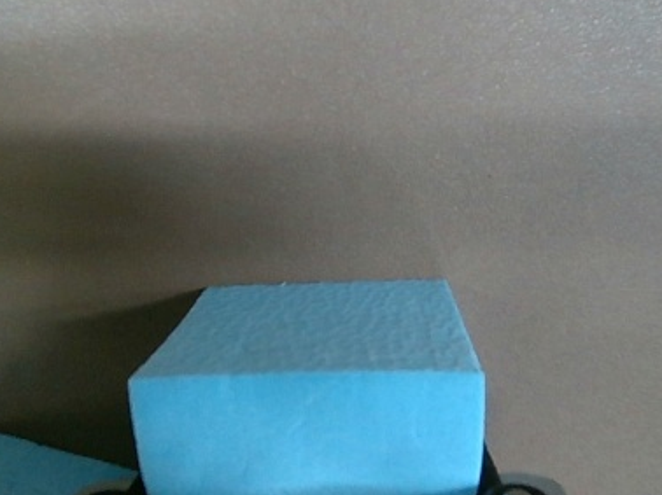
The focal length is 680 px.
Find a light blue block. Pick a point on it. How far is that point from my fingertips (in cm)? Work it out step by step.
Where the fingertips would meet: pixel (327, 436), depth ≈ 16.4 cm
Light blue block: pixel (307, 413), depth ≈ 10.6 cm
Forward = object depth - fingertip depth = 10.6 - 16.4 = -5.8 cm
Right of the fingertips ≈ 0.1 cm
Down from the fingertips ≈ -2.5 cm
Straight-line distance = sqrt(forward^2 + right^2 + down^2) = sqrt((-5.8)^2 + 0.1^2 + (-2.5)^2) = 6.3 cm
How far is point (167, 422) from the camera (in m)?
0.106
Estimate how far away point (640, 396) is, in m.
0.174
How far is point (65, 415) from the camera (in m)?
0.170
